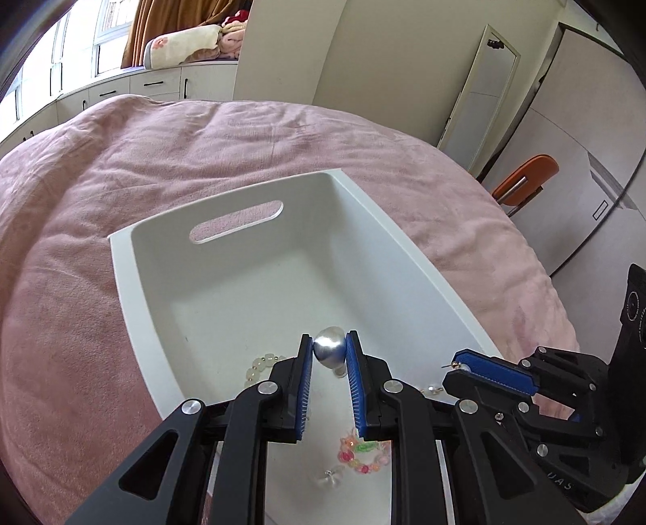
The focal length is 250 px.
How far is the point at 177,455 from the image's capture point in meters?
0.044

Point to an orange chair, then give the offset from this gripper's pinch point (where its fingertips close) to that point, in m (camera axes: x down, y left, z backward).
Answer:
[525, 178], offset (-0.386, -0.701, -0.469)

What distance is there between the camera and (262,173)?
32.4cm

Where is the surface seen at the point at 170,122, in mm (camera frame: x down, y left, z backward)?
(-314, 310, -350)

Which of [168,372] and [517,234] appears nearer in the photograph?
[168,372]

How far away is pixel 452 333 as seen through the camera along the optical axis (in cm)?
15.3

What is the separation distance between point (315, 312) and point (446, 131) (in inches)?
60.62

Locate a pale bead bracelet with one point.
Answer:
(259, 368)

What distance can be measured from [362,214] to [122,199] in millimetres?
282

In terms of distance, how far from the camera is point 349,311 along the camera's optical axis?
0.235 metres

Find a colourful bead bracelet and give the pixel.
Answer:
(363, 449)

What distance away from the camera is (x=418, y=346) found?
0.185 m

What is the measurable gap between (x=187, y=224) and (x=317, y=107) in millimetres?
628

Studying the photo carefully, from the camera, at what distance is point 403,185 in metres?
0.405

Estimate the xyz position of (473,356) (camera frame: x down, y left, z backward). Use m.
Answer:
(0.045, -0.086, -0.121)

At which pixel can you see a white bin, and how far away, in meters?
(133, 283), 0.096 meters

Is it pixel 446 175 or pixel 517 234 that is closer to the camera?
pixel 517 234

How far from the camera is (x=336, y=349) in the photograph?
0.122 m

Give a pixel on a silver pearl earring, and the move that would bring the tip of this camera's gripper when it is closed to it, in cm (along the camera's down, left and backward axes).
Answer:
(330, 349), offset (0.1, -0.3, 0.8)

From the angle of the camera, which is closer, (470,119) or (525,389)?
(525,389)

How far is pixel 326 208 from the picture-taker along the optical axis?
20.7cm

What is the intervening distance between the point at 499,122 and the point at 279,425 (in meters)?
2.000
